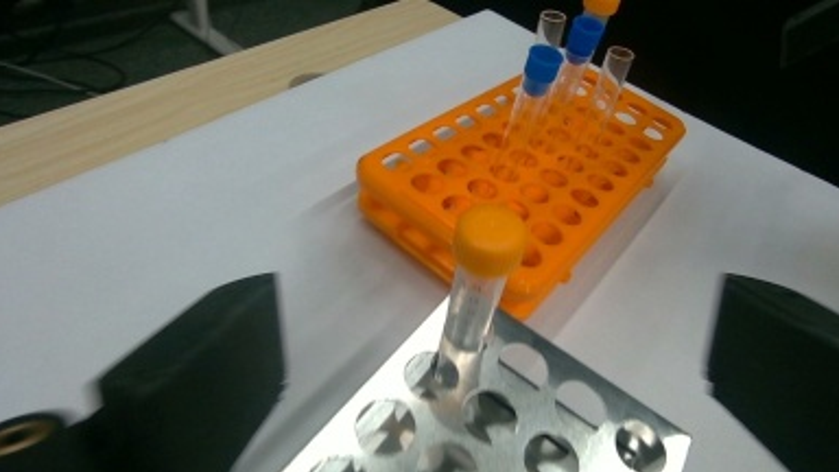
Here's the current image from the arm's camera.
**If the robot picked up the orange rack near (427, 175) and set it down at the orange cap near (488, 241), would the object move farther from the camera or closer to the camera?**
Closer

**Robot gripper fingers open to 1.5 inches: is the orange cap near (488, 241) narrow enough to fit between them?**
Yes

